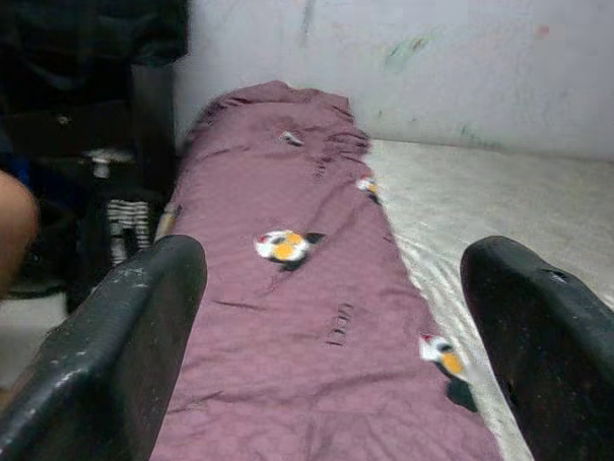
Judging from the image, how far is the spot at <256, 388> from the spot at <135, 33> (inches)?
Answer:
28.7in.
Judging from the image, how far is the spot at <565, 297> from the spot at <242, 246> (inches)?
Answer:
27.0in.
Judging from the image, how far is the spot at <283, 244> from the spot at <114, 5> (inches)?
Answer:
22.3in.
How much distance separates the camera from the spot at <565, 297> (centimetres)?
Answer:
6.8cm.
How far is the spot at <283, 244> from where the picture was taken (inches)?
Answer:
29.3in.
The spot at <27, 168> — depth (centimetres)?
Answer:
101.0cm.
